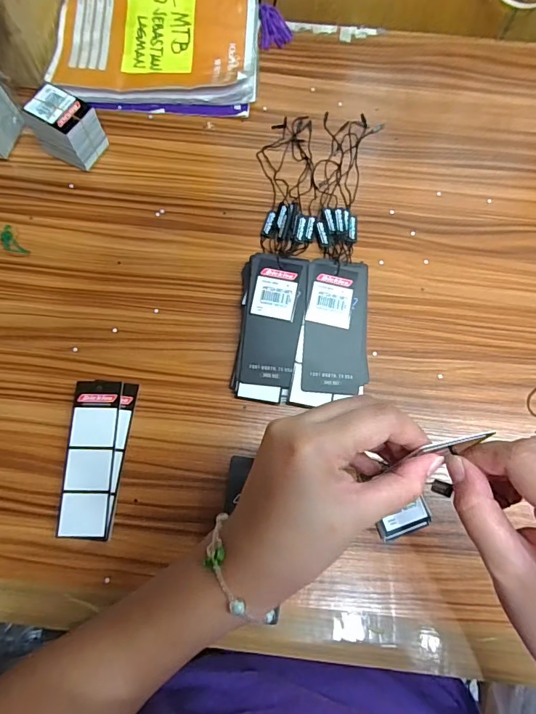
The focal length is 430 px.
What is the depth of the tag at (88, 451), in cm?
33.4
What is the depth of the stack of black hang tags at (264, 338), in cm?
36.2
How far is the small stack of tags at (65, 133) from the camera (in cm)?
39.9
